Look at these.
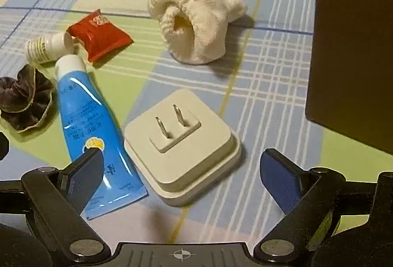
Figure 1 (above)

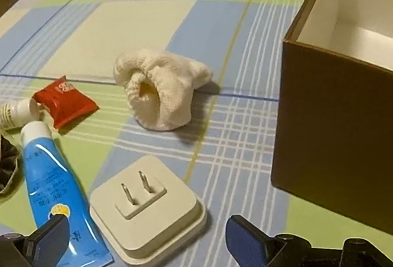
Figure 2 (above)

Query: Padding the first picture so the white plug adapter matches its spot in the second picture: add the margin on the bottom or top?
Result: Top.
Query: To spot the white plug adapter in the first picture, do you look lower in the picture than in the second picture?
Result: No.
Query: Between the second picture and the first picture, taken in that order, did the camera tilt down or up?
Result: Down.
